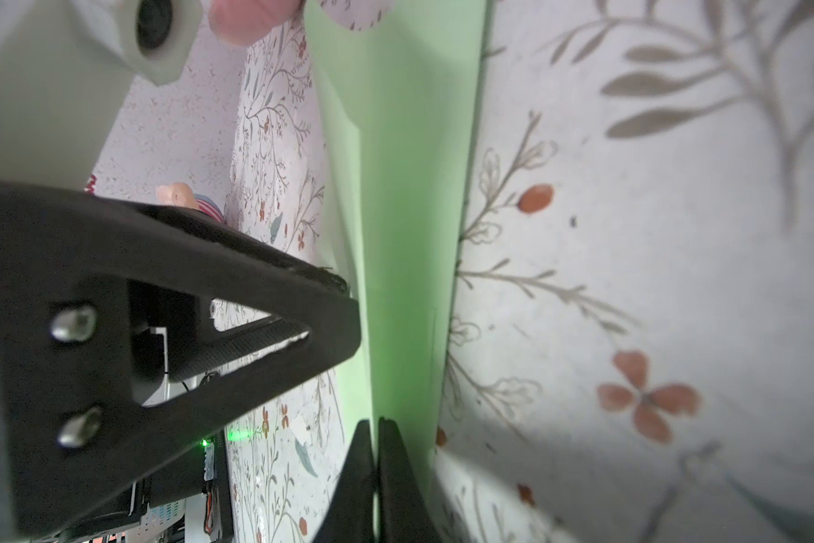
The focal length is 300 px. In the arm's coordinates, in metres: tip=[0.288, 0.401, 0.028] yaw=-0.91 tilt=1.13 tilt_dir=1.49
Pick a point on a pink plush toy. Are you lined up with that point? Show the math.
Pink plush toy: pixel (242, 21)
Where the gripper would land if lowered vertically: (374, 437)
Error right in the image ≈ -0.104 m
Error up in the image ≈ 0.219 m
Image right, in the arm's axes = (cos(yaw), sin(yaw)) = (cos(-0.91), sin(-0.91)) = (0.614, -0.790)
Image up, in the arm's axes = (-sin(yaw), cos(yaw)) = (0.790, 0.614)
Move = error right × image right + error up × image up = -0.104 × (0.614, -0.790) + 0.219 × (0.790, 0.614) = (0.109, 0.217) m
New position = tip + move = (0.288, 0.401) + (0.109, 0.217) = (0.397, 0.618) m
Length of the move = √(0.109² + 0.217²) = 0.243 m
Lined up (within 0.02 m)? 0.243 ≥ 0.02, so no
